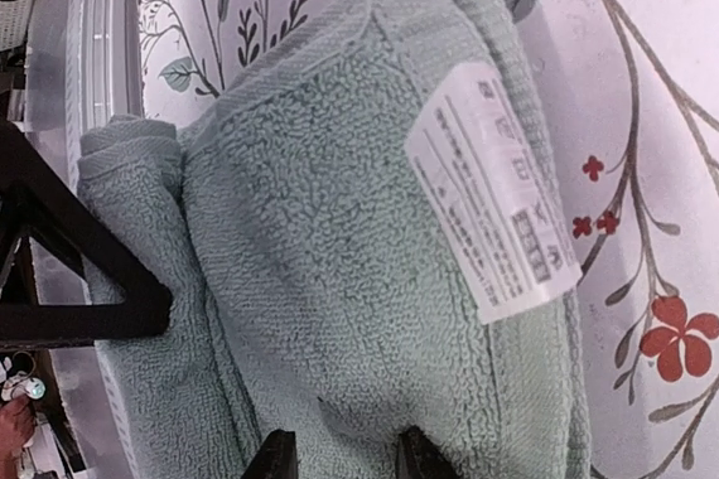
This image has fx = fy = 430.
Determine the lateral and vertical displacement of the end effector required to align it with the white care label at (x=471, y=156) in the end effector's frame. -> 2.0 cm to the right, then 6.9 cm up.
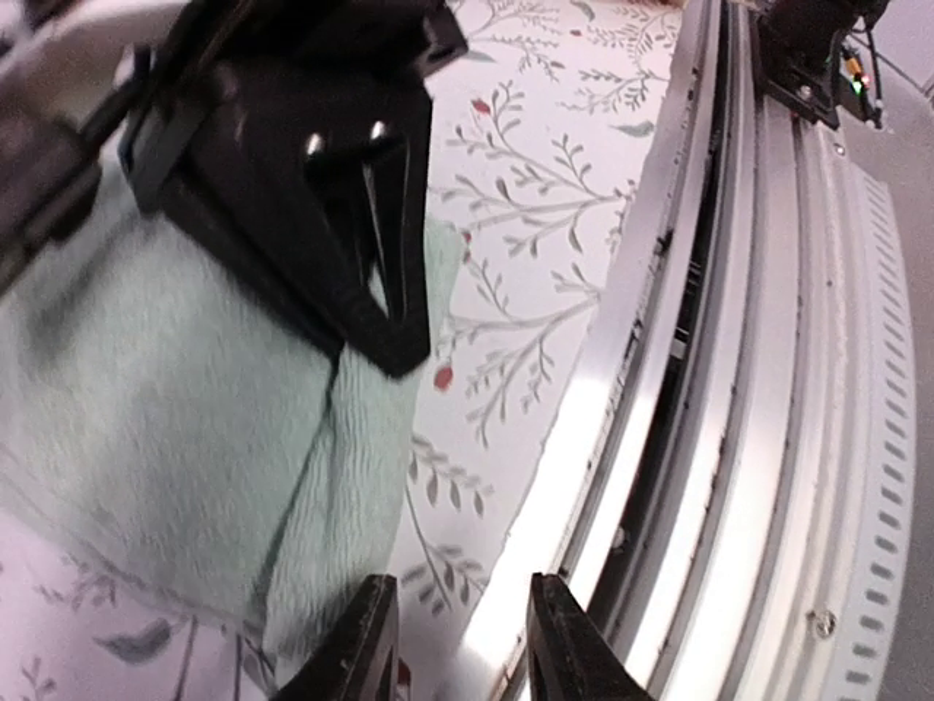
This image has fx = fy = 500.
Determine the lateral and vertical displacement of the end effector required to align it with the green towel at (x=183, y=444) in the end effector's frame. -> 7.9 cm to the left, then 0.9 cm up.
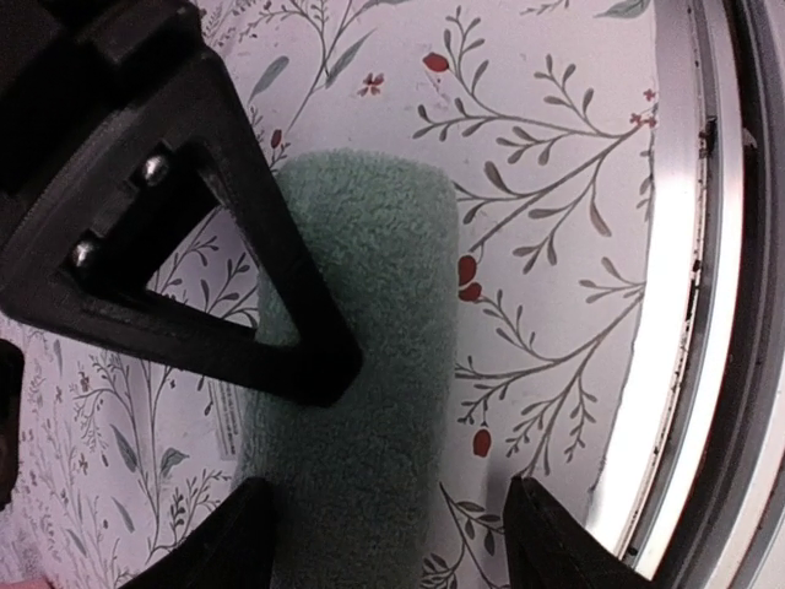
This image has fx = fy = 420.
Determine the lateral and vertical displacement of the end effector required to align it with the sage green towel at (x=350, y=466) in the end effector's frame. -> 0.9 cm to the left, then 1.0 cm up.
